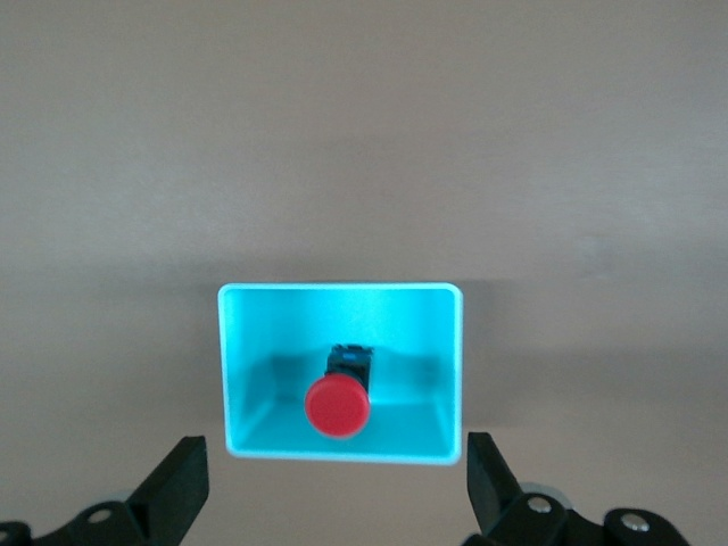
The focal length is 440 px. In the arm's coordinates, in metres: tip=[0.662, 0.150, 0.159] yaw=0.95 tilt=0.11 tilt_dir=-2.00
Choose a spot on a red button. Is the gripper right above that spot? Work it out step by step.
Red button: pixel (337, 400)
Going straight down, the gripper lands at: (378, 337)
Offset right in the image: about -0.017 m
Offset up in the image: about -0.018 m
Image right, in the arm's axes = (cos(yaw), sin(yaw)) = (cos(0.95), sin(0.95)) = (0.582, 0.813)
Image up, in the arm's axes = (-sin(yaw), cos(yaw)) = (-0.813, 0.582)
Move = offset right * image right + offset up * image up = -0.017 * (0.582, 0.813) + (-0.018) * (-0.813, 0.582) = (0.005, -0.024) m
Target = tip + move = (0.662, 0.150) + (0.005, -0.024) = (0.667, 0.126) m
Distance to move = sqrt(0.005^2 + (-0.024)^2) = 0.025 m
Lined up (within 0.02 m)? 0.025 >= 0.02, so no
